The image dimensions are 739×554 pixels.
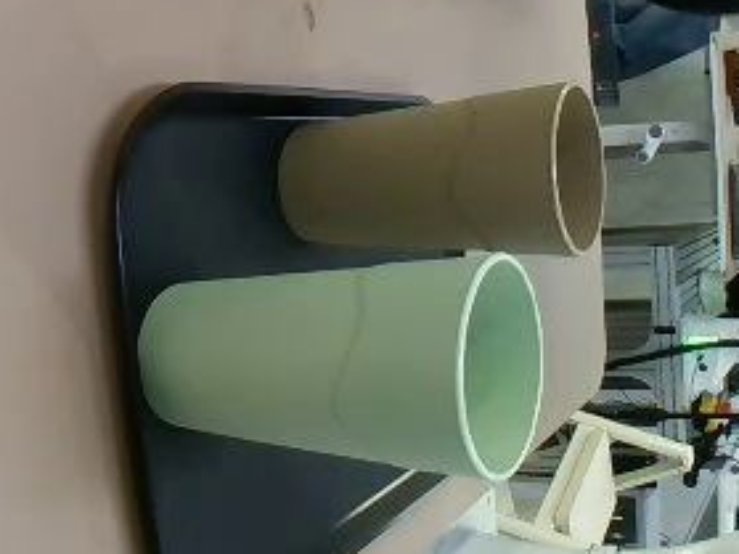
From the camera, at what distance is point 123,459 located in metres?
0.396

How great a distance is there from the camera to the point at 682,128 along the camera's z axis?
7.946 ft

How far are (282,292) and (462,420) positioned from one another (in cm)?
9.4

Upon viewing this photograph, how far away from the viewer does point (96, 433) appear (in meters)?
0.383

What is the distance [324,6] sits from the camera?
1.826ft

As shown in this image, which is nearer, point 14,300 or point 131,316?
point 14,300

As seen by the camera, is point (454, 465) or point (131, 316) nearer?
point (454, 465)

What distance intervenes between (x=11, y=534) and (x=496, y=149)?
0.847 feet

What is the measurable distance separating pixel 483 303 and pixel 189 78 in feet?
0.579

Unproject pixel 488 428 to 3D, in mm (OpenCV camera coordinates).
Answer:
(46, 59, 372)

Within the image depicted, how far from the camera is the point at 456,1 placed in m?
0.750

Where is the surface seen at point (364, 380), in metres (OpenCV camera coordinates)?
(-0.002, 0.035, 0.330)

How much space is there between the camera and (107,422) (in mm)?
388

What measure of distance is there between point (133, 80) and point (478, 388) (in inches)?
7.71

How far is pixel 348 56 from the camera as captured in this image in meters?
0.587

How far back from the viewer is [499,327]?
0.381 meters

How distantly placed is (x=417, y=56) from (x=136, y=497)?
398mm

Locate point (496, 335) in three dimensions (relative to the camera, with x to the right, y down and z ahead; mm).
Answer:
(51, 24, 383)

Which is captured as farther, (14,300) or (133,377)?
(133,377)

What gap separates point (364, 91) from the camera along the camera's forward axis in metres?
0.600

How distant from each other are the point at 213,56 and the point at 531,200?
170mm
